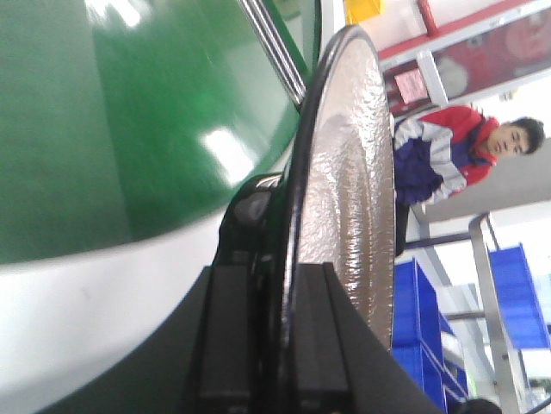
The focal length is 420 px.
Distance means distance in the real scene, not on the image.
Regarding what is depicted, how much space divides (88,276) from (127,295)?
35 millimetres

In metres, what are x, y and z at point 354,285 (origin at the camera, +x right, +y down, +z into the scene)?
(0.049, 0.054, 0.236)

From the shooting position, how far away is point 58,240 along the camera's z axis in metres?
0.305

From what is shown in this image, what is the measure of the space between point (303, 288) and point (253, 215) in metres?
0.047

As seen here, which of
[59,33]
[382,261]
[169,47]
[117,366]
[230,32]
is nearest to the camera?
[117,366]

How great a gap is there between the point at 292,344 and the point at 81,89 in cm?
29.9

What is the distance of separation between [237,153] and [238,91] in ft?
0.293

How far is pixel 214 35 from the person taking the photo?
0.519 m

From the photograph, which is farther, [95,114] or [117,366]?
[95,114]

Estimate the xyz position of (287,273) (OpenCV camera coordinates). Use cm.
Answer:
(0.5, 1.9, 9.5)

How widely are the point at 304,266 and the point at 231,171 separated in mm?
380

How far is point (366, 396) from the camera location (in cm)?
7.0

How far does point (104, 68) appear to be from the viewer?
1.146 feet

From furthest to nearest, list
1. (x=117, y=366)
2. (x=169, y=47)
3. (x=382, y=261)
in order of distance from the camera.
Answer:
(x=169, y=47) → (x=382, y=261) → (x=117, y=366)

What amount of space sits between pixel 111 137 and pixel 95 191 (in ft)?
0.164

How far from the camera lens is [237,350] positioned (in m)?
0.082

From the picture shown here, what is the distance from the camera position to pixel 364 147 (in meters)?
0.230

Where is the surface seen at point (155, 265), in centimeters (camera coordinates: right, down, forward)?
(-9.2, 6.4, 35.9)

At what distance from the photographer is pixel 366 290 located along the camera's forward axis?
9.71 inches

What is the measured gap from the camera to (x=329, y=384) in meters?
0.074

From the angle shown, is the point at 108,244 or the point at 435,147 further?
the point at 435,147

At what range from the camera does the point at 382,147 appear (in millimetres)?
248

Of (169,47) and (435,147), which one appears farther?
(435,147)
